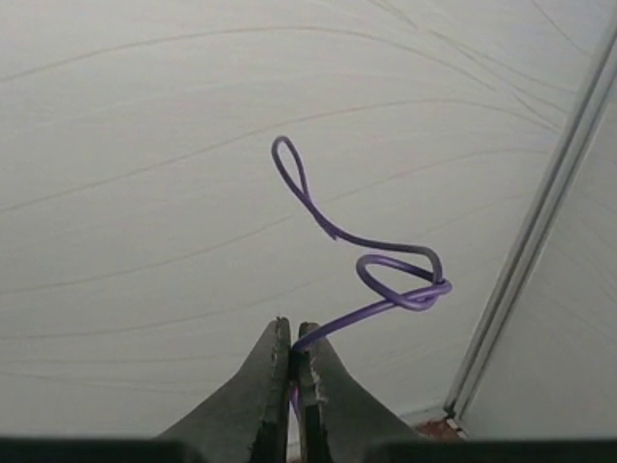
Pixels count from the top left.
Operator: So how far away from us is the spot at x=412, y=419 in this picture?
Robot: 102.5 cm.
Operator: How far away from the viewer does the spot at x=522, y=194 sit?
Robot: 88.4 cm.
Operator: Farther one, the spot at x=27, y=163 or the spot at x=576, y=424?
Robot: The spot at x=576, y=424.
